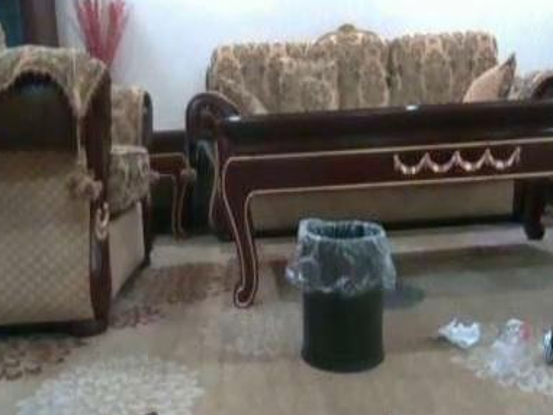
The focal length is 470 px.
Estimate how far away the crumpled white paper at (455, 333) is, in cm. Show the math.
Physical size: about 11.2 cm
Edges: (437, 332), (480, 336)
Size in pixels = sqrt((480 - 437)^2 + (336 - 332)^2) = 43 px
Distance from the camera = focal length * physical size / size in pixels = 470 * 11.2 / 43 = 122.4 cm
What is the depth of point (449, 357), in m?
1.22
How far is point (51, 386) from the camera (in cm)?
119.9
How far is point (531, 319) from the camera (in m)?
1.42
